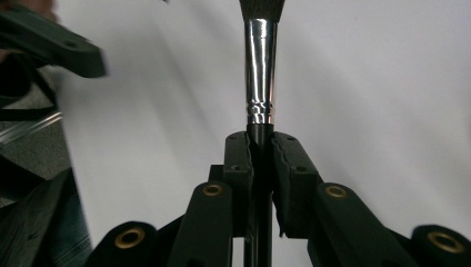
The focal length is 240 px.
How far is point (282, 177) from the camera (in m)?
0.081
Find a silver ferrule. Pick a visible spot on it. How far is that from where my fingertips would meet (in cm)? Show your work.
Where the fingertips would meet: at (254, 152), depth ≈ 11.2 cm
Silver ferrule: at (260, 28), depth ≈ 8.9 cm
Forward = object depth − fingertip depth = 8.9 − 11.2 = -2.3 cm
Right of the fingertips ≈ 0.1 cm
Down from the fingertips ≈ -4.8 cm
Distance = √(forward² + right² + down²) = √((-2.3)² + 0.1² + (-4.8)²) = 5.3 cm
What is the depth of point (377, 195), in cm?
16.4
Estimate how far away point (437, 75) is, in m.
0.187
